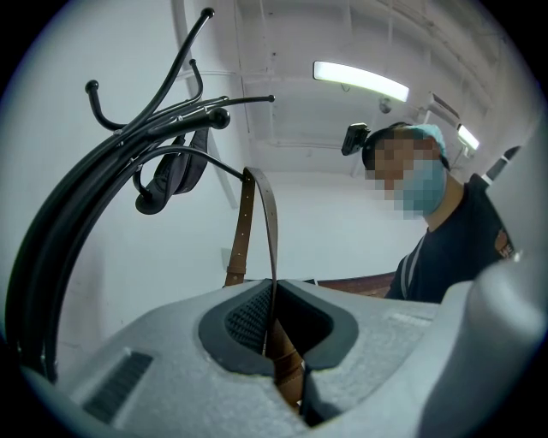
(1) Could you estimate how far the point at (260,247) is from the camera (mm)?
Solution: approximately 1356 millimeters
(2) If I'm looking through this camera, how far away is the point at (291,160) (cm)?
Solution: approximately 200.4 centimeters
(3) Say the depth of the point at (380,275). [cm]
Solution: approximately 114.6 centimeters
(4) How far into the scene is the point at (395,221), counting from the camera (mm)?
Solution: approximately 1481 millimeters
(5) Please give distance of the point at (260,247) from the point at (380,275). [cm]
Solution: approximately 139.4 centimeters
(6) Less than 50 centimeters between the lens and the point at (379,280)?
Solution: no
